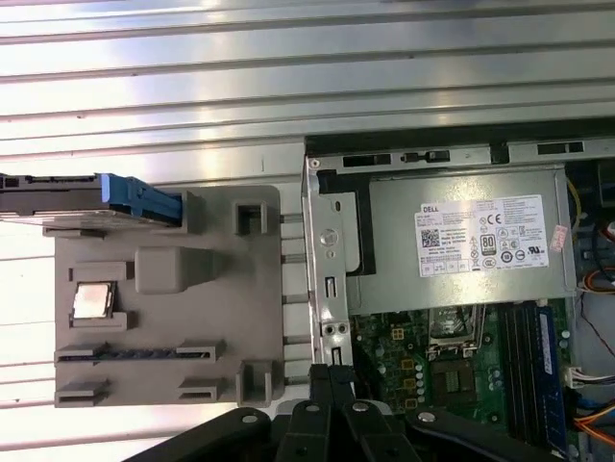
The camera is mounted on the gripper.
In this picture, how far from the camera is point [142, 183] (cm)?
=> 25.4 cm.
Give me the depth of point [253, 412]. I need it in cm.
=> 11.2 cm.
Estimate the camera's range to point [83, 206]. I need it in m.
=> 0.221 m.
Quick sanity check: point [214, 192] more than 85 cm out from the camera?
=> No.
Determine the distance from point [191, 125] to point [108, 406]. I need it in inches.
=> 11.2 in.
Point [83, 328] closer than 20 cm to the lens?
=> No.
